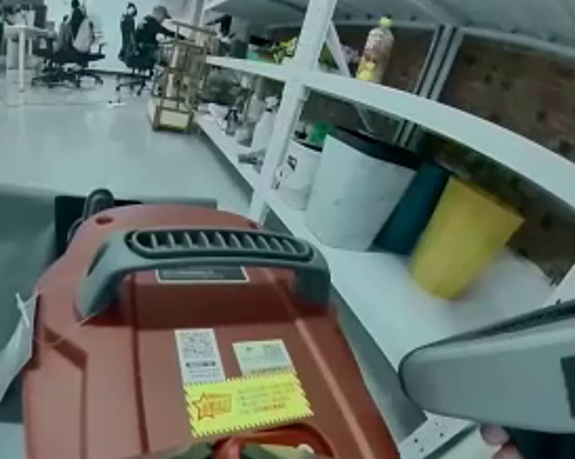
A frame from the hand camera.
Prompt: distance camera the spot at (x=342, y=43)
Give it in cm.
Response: 183.9

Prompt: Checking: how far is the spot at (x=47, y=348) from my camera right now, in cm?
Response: 11.9

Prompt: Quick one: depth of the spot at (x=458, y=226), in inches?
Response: 30.7

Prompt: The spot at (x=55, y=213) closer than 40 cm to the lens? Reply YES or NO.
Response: YES

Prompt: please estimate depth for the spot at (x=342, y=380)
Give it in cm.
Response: 15.9

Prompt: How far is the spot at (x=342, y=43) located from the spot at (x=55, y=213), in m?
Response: 1.997

